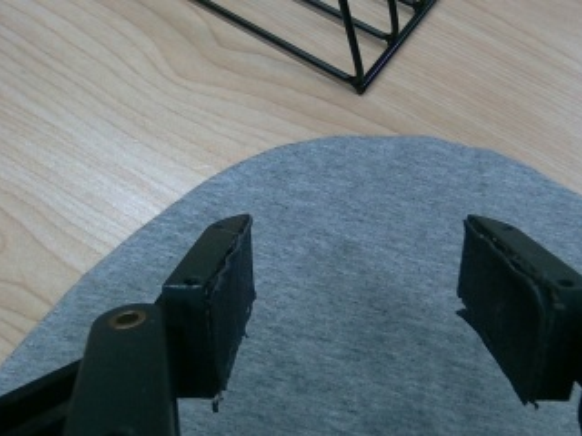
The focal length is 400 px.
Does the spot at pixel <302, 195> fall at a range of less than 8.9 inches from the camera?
yes
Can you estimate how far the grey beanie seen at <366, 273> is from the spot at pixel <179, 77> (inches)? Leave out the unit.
4
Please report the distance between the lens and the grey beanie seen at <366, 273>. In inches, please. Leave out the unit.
5
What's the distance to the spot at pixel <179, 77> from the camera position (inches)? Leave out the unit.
7
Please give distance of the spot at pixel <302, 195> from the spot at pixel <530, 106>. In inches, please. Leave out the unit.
5
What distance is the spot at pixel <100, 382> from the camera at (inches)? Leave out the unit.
2
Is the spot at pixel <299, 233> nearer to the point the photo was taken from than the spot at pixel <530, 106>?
yes
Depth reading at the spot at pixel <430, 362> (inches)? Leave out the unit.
5
